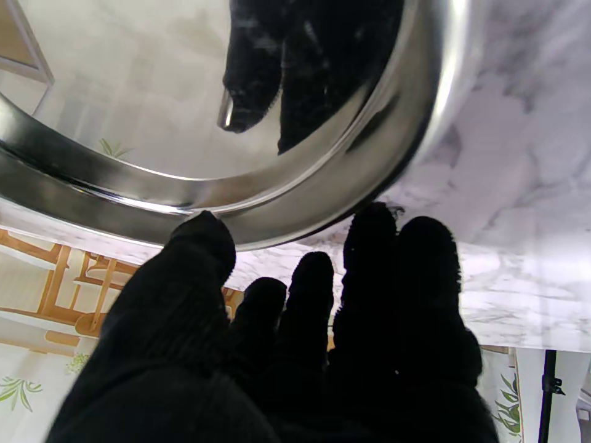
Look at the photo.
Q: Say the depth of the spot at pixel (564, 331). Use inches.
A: 10 in from the camera.
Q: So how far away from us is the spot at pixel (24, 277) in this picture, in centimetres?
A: The spot at pixel (24, 277) sits about 65 cm away.
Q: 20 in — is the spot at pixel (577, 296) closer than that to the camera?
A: Yes.
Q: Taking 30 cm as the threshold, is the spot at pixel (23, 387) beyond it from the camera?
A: Yes.
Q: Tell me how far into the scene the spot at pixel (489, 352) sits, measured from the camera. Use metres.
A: It's about 0.85 m away.
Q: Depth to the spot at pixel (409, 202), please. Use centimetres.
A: 11 cm.
